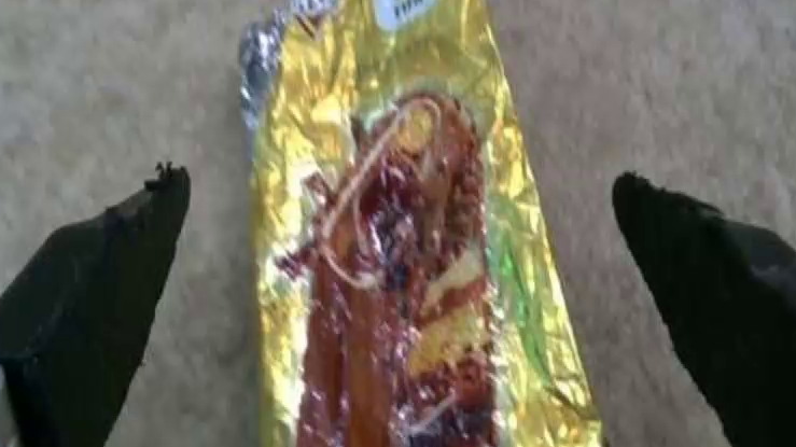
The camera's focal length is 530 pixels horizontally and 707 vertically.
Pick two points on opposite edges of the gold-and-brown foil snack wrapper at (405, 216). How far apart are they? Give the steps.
Physical span ≈ 7.4 cm
Edge pixels: (255, 256), (534, 183)
Span in the image = √((534 − 255)² + (256 − 183)²) = 288 px
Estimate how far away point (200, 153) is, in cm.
17.4
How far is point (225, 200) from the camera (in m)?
0.166
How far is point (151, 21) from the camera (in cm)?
19.5
